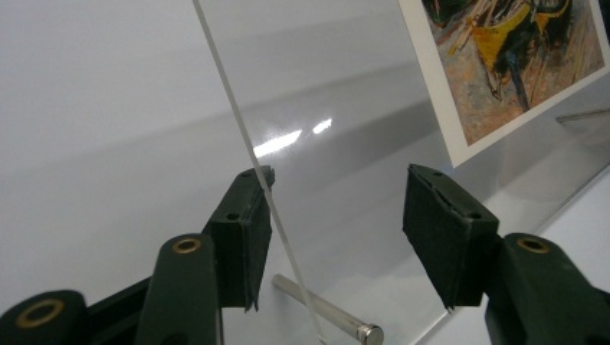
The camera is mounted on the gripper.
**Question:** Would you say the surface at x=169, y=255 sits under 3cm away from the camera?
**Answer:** nope

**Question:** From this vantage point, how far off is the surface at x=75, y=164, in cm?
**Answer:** about 17.4cm

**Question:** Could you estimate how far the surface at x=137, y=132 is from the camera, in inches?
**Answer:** about 7.7in

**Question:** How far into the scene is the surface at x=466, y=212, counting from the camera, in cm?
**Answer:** about 7.2cm

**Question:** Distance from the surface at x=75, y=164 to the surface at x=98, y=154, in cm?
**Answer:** about 1.2cm

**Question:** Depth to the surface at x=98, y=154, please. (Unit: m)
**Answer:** about 0.180m

